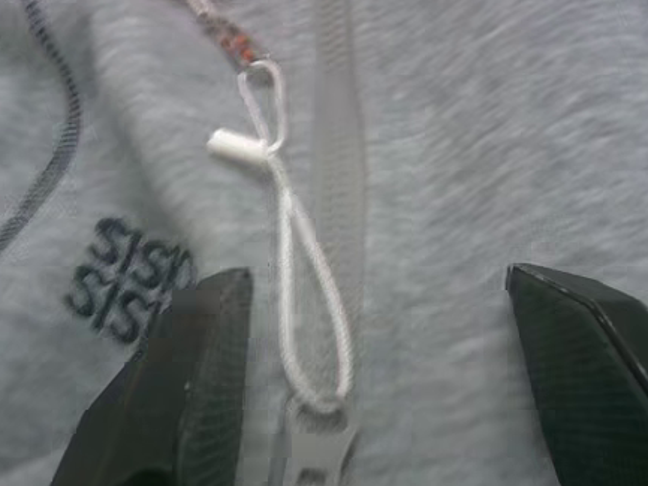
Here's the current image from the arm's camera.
<question>Of point x=425, y=228 and the silver zipper slider, which sits deeper in the scene?</question>
<answer>point x=425, y=228</answer>
